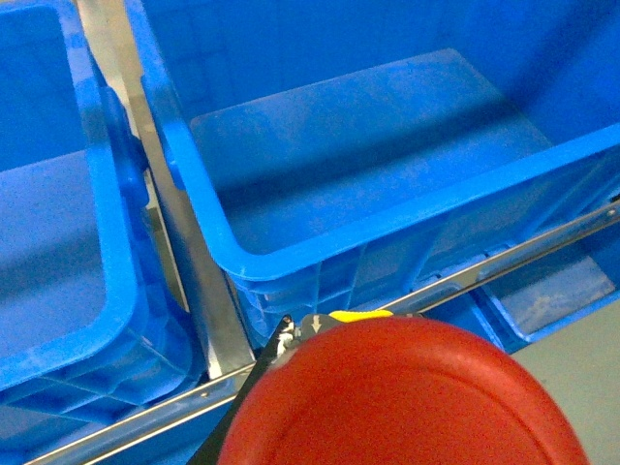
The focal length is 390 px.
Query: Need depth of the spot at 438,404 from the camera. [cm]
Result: It's 7.5 centimetres away.
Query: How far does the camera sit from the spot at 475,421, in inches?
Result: Roughly 2.7 inches.
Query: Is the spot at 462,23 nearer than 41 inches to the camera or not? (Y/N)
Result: Y
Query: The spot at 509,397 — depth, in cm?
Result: The spot at 509,397 sits about 7.3 centimetres away.
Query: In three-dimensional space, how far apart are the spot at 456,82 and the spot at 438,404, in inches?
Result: Approximately 21.4 inches.
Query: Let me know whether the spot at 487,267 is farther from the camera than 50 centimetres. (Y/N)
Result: N
